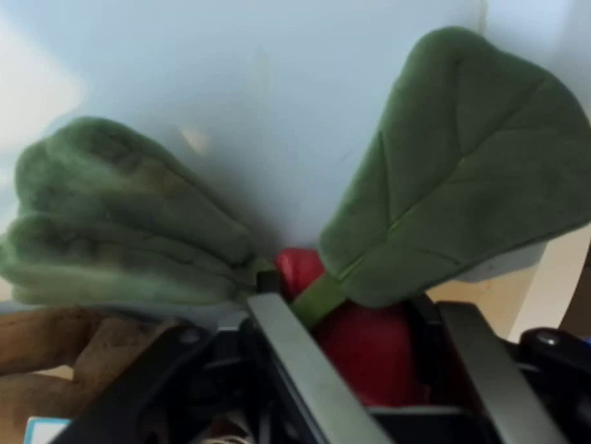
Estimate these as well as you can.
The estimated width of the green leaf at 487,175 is 5 cm.
